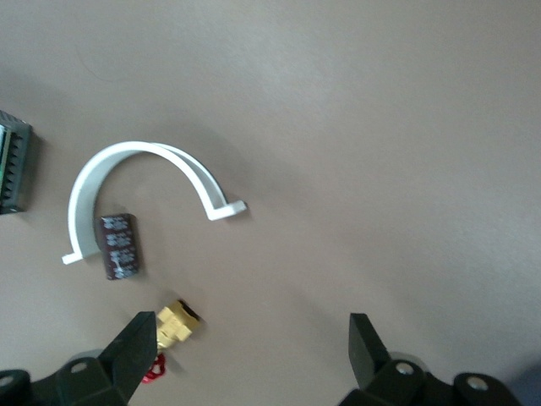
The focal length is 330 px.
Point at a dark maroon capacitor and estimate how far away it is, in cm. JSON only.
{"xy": [118, 245], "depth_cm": 31.1}
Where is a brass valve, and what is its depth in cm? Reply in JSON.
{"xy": [176, 324], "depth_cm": 30.7}
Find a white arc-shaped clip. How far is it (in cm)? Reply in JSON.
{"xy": [83, 203], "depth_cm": 32.6}
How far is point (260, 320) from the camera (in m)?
0.310
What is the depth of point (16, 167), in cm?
33.9
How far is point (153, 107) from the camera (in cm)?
30.6
